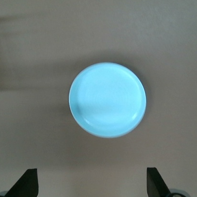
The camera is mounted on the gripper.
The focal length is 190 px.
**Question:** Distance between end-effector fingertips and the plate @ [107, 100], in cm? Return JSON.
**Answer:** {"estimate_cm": 30.3}

